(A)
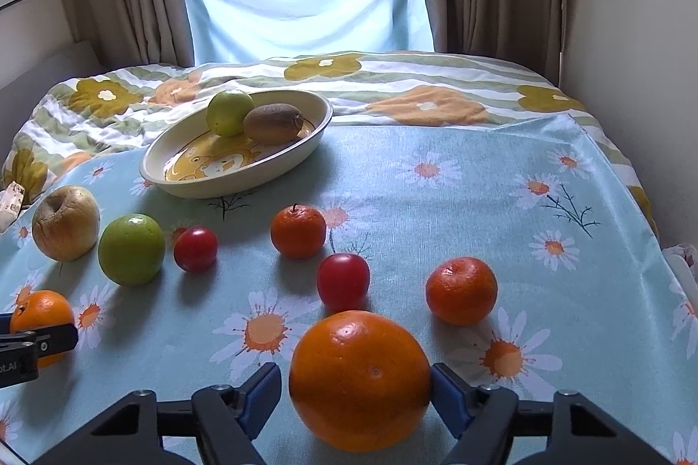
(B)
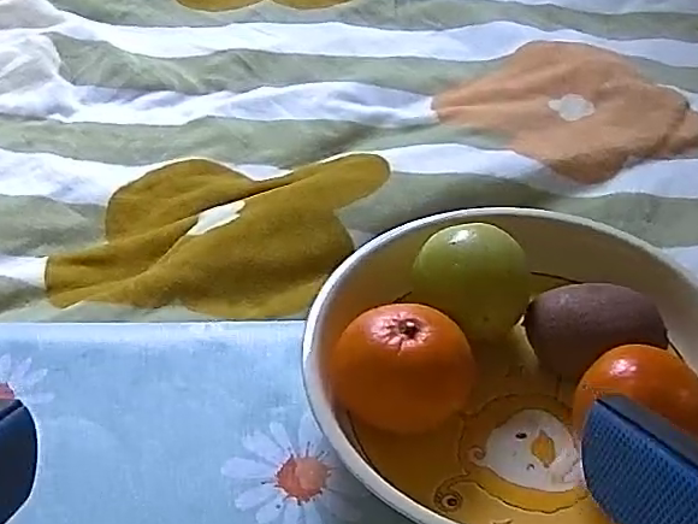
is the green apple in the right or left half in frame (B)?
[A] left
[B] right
[B]
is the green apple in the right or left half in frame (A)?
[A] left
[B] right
[A]
